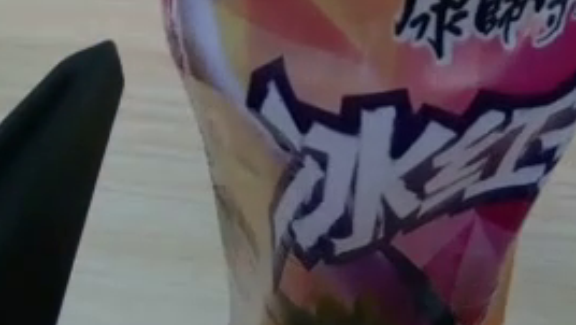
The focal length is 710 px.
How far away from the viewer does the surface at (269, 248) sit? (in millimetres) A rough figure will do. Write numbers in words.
Ninety-four millimetres
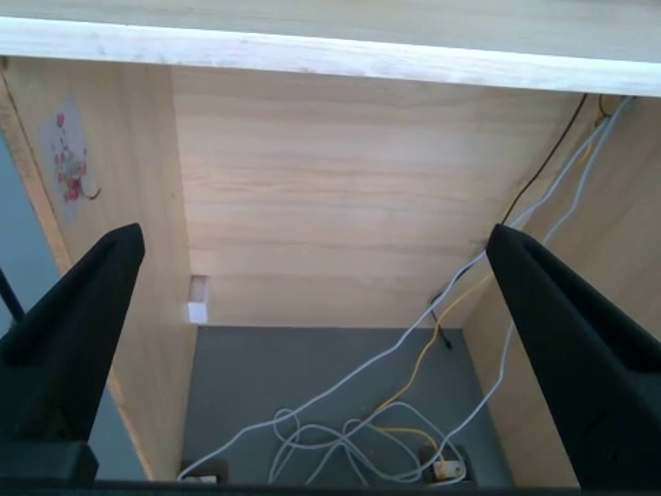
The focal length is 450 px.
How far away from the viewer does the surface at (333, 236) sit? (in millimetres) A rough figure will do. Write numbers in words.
One thousand twenty-two millimetres
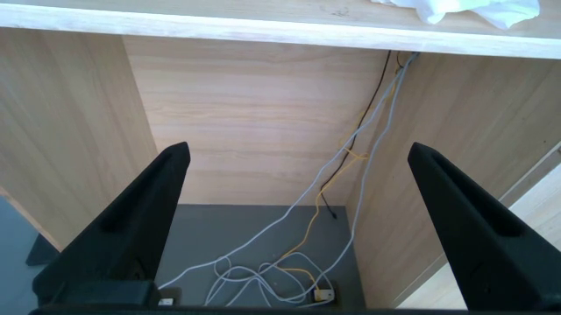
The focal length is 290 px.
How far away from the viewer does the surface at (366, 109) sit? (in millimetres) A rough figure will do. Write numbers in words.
Nine hundred twenty-three millimetres
